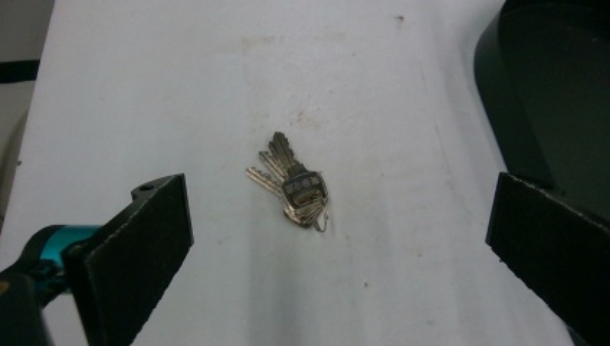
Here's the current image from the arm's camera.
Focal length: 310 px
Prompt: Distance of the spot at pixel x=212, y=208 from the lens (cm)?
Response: 18.1 cm.

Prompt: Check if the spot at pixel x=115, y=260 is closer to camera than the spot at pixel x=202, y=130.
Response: Yes.

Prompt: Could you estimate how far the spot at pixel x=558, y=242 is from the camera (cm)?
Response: 6.8 cm.

